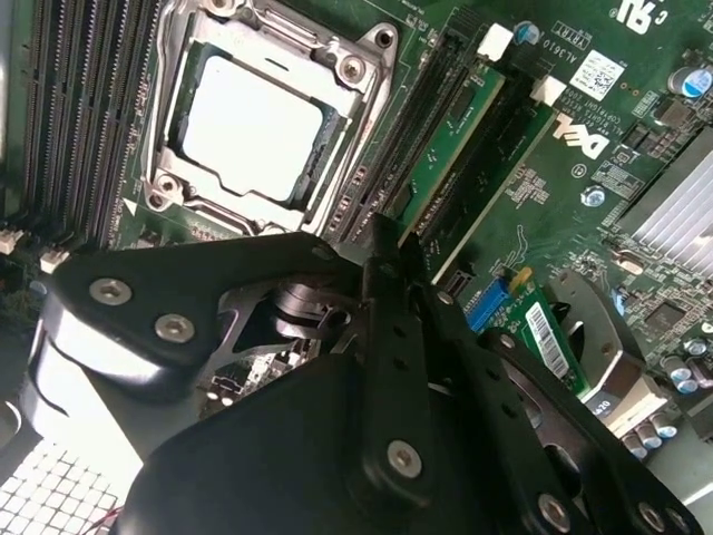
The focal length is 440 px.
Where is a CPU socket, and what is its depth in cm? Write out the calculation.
Position in the image: (265, 112)
Edge pixels: (153, 101), (367, 135)
Apparent size = √((367 − 153)² + (135 − 101)²) = 217 px
True size ≈ 7.8 cm
Distance from the camera = focal length × true size / apparent size = 440 × 7.8 / 217 = 15.8 cm
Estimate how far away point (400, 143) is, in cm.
15.8
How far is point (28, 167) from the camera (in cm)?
17.9
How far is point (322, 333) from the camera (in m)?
0.12
